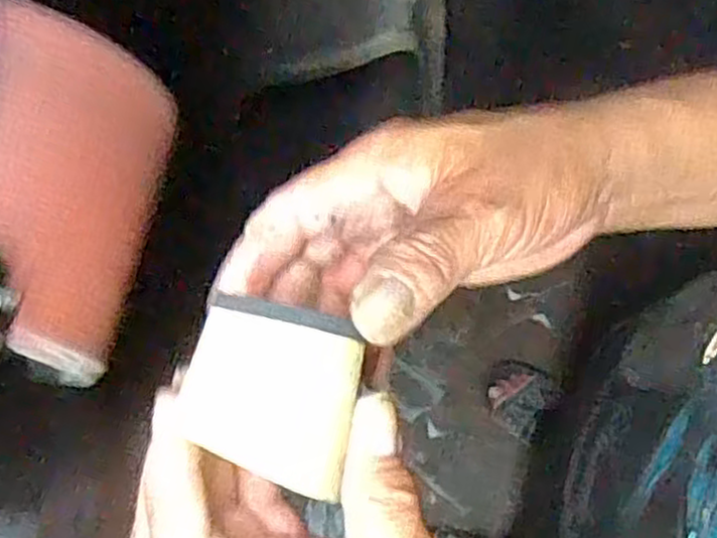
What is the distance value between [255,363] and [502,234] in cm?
8.9

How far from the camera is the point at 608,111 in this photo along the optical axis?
10.81 inches

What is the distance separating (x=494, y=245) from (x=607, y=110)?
75mm

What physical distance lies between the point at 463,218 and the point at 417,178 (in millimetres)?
28

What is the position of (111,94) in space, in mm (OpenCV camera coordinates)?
(-71, -50, 215)

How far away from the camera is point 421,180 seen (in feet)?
0.85

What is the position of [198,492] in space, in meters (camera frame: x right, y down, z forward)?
(-0.048, 0.067, 0.226)

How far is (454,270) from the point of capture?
23.5cm

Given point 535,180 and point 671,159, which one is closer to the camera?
point 535,180

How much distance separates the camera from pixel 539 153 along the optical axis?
0.26 metres

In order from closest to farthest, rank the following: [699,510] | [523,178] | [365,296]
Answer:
[365,296] < [523,178] < [699,510]

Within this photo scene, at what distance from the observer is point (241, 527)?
0.877 feet

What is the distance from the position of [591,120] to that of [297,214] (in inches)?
4.36

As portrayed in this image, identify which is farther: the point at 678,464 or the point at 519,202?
the point at 678,464

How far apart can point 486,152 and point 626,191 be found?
0.07m

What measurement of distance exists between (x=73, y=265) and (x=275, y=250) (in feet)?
0.28

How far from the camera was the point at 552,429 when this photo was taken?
1.168ft

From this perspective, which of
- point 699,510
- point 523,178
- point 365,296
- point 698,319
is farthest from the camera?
point 698,319

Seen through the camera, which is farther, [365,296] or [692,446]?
[692,446]

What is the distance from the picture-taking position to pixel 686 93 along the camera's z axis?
0.28 metres

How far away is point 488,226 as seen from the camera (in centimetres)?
24.2

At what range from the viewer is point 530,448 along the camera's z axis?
357mm

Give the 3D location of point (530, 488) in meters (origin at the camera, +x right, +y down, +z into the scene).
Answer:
(0.081, 0.103, 0.355)
